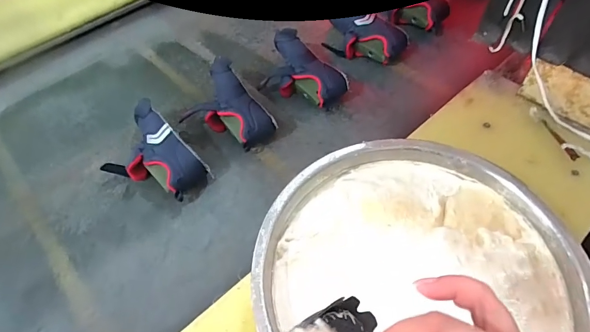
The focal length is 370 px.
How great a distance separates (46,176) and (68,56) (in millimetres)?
342

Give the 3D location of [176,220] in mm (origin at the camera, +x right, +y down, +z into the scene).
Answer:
(-189, 87, 597)

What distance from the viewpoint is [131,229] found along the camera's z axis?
59.3 cm

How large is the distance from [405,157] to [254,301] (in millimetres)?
260

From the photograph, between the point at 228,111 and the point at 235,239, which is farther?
the point at 228,111

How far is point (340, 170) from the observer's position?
0.486 m

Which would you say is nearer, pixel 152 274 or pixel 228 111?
pixel 152 274

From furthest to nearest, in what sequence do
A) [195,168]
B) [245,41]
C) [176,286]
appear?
[245,41], [195,168], [176,286]

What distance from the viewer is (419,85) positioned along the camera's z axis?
76.7 centimetres

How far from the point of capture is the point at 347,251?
44.1 centimetres

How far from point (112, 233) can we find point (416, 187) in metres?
0.466

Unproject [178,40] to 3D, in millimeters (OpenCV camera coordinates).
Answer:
(-278, -300, 887)

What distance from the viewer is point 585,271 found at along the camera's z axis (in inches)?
14.90

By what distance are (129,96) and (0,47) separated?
13.60 inches

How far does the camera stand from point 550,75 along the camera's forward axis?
1.973 feet

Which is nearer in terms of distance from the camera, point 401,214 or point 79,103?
point 401,214

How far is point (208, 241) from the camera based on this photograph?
0.572 m

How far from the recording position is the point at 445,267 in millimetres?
416

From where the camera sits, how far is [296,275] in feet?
1.394

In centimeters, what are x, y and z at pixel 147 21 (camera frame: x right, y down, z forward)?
(-36.8, -36.1, 93.0)

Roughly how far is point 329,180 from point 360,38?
0.424 m

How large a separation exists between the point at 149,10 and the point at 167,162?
1.812 ft

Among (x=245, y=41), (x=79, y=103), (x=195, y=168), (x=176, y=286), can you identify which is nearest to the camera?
(x=176, y=286)
